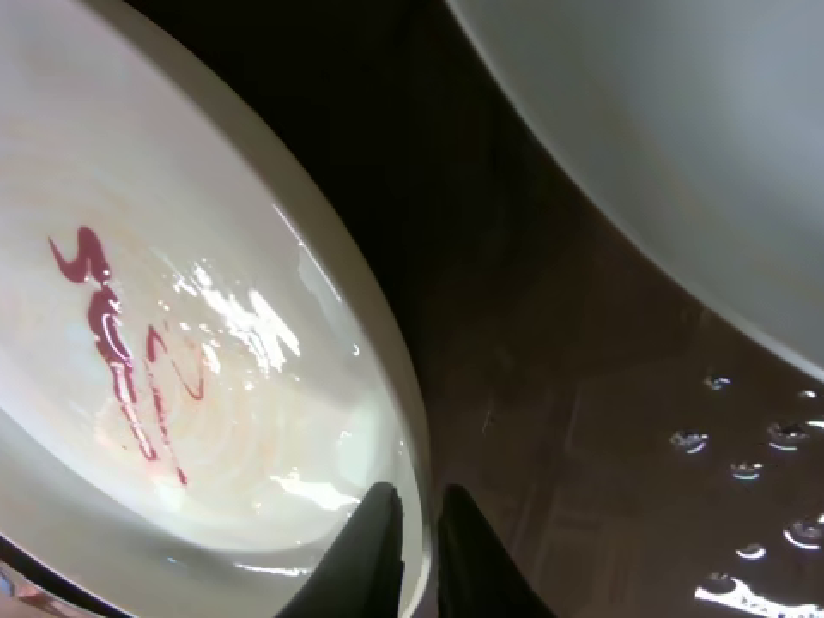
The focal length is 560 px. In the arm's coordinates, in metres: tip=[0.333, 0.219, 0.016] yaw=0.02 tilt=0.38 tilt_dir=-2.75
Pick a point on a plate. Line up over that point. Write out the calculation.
Plate: at (143, 383)
Where the gripper would land: (455, 422)
Offset right in the image: about -0.080 m
Offset up in the image: about -0.010 m (measured parallel to the ground, though from here the point appears above the landing spot)
Image right, in the arm's axes = (cos(yaw), sin(yaw)) = (cos(0.02), sin(0.02)) = (1.000, 0.020)
Image up, in the arm's axes = (-sin(yaw), cos(yaw)) = (-0.020, 1.000)
Move = offset right * image right + offset up * image up = -0.080 * (1.000, 0.020) + (-0.010) * (-0.020, 1.000) = (-0.080, -0.012) m
Goal = tip + move = (0.333, 0.219) + (-0.080, -0.012) = (0.253, 0.207) m
Distance to move = sqrt((-0.080)^2 + (-0.012)^2) = 0.081 m
Lined up to begin with (within 0.02 m)? 0.081 >= 0.02, so no
